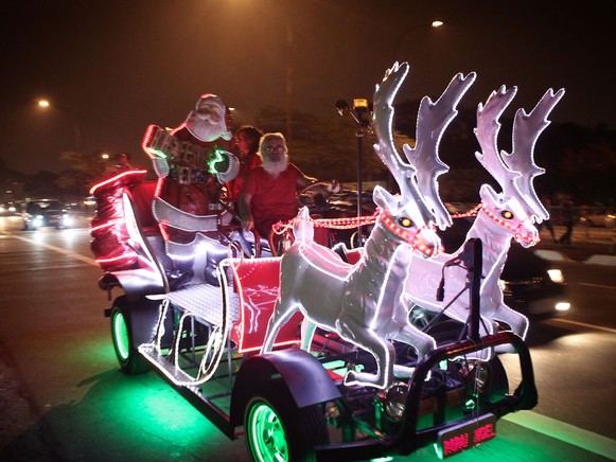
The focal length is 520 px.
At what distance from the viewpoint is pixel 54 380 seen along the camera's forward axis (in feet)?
17.8

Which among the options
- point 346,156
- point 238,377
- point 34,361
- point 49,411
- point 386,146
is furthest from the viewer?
point 346,156

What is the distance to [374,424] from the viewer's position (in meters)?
3.11

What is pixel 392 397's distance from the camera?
295cm

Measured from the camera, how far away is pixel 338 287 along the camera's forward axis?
3.33 m

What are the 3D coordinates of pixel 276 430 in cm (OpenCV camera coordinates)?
(-19, 122, 321)

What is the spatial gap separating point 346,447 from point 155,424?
215 centimetres

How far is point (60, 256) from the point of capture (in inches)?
648

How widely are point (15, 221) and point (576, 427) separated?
47680 millimetres

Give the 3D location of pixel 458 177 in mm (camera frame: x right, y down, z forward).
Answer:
(6921, -2464, 24197)

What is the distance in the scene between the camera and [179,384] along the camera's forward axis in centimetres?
414

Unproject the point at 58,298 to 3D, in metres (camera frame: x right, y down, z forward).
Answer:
(-4.70, 1.27, 9.86)

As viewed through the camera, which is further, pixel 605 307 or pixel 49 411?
pixel 605 307

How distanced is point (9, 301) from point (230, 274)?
7.38 meters

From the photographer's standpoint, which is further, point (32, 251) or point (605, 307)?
point (32, 251)

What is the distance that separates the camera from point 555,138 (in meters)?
42.3

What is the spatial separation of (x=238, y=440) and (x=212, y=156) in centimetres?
264

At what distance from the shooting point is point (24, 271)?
13266 millimetres

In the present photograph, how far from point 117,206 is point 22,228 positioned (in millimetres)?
31264

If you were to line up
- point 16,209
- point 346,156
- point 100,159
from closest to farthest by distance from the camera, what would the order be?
1. point 346,156
2. point 100,159
3. point 16,209

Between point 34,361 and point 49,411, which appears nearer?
point 49,411

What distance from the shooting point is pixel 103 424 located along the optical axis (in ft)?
14.2

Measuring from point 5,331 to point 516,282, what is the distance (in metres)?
7.16
